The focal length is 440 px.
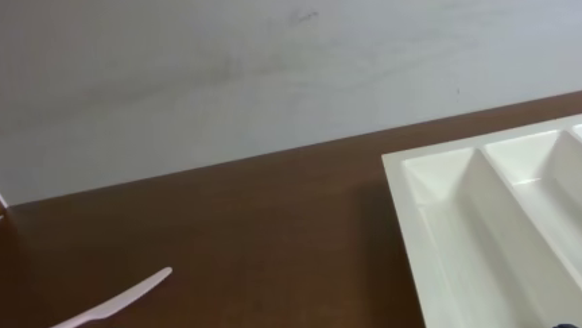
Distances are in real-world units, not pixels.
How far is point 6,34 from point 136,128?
18.9cm

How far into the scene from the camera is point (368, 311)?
0.32 metres

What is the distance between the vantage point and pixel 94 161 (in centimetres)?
67.4

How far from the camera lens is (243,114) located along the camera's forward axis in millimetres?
620

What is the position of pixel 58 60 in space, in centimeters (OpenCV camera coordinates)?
(-30.0, -13.4, 61.8)

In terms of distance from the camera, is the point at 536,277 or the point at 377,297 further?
the point at 377,297

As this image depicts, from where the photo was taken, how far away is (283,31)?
570 millimetres

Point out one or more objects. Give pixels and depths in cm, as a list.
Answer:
- white wall (313, 33): 56.6 cm

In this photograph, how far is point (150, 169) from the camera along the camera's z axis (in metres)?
0.67

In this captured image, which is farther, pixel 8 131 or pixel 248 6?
pixel 8 131

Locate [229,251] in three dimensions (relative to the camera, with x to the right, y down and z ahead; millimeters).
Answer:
(-60, 88, 444)

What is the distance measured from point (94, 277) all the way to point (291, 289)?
0.23 m

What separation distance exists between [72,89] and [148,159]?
132 millimetres

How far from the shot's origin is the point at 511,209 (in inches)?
12.45

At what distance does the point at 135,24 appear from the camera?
0.59 meters

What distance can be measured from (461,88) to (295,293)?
14.75 inches

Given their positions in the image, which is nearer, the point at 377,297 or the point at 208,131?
the point at 377,297

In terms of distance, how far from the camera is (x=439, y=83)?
1.881ft
